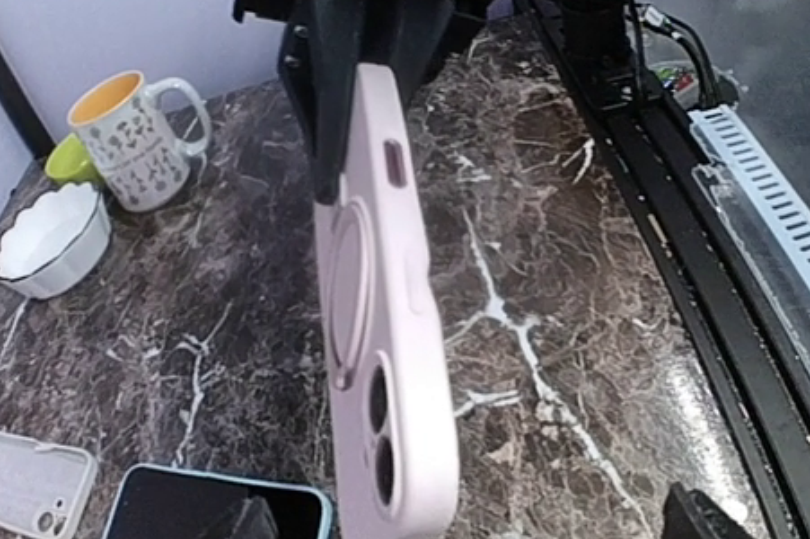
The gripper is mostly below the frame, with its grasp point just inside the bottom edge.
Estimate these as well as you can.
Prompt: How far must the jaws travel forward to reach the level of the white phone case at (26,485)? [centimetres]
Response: 17

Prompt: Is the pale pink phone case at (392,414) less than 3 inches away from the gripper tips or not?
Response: yes

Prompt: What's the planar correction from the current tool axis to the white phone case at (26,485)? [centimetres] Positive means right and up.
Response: -32, -24

